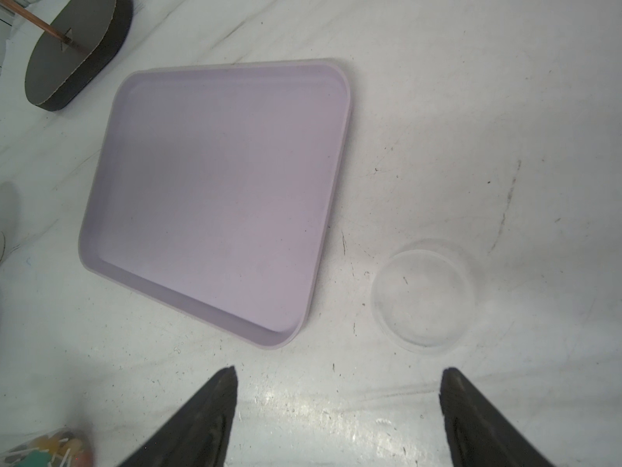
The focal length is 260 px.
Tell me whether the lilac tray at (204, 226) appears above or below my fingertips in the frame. Above
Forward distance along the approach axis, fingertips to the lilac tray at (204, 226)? 16.6 cm
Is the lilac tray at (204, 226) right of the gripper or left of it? Left
